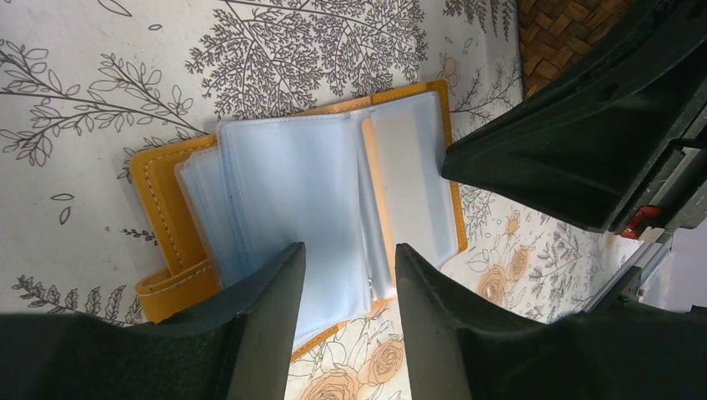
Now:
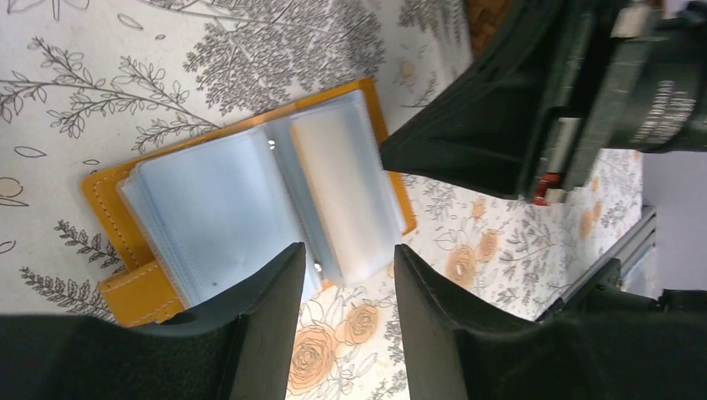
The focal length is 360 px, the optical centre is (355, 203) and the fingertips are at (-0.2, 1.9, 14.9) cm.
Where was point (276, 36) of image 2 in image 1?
[302, 27]
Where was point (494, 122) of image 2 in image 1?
[588, 144]
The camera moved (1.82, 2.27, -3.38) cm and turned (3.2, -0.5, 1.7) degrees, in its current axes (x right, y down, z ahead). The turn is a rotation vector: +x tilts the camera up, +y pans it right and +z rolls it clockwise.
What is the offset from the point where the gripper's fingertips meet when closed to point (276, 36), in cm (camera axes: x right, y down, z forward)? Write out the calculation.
Same point in image 1: (302, 27)
Lens distortion: small
With the camera's turn undone = (302, 27) rotated by (-3.2, 0.5, -1.7) degrees = (302, 53)
Shift in x = 302 − 276 = 26 px
Pixels from centre = 302 − 355 = -53 px
Depth = (focal length × move right − pixels from centre × move ahead) / shift = (360 × 1.82 − (-53) × (-3.38)) / 26 = (655.2 − 179.14) / 26 = 476.06 / 26 = 18.3 cm
Right of the camera = (x − centre x) × depth / focal length = (276 − 355) × 18.3 / 360 = -4.0 cm
Down from the camera = (y − centre y) × depth / focal length = (36 − 203) × 18.3 / 360 = -8.5 cm
Offset = (right, down, depth) − fingertips = (-4.0, -8.5, 18.3) − (-0.2, 1.9, 14.9) = (-3.8, -10.4, 3.4) cm
Between the fingers? no
